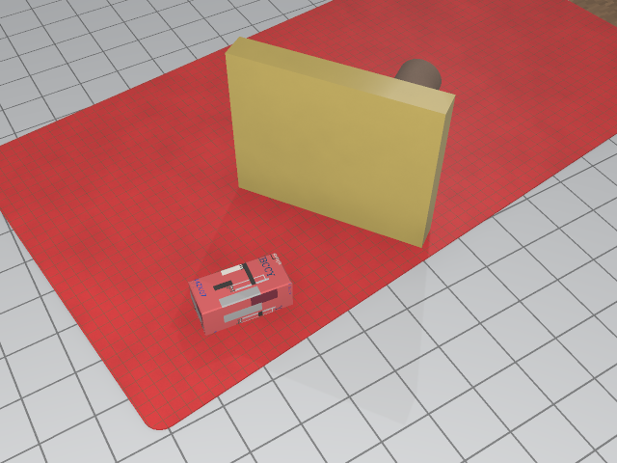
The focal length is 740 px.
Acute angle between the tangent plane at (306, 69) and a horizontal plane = 2°
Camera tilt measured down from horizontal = 49°
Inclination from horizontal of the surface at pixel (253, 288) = 0°
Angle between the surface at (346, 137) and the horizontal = 90°
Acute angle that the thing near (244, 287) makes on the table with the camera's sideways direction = 24°
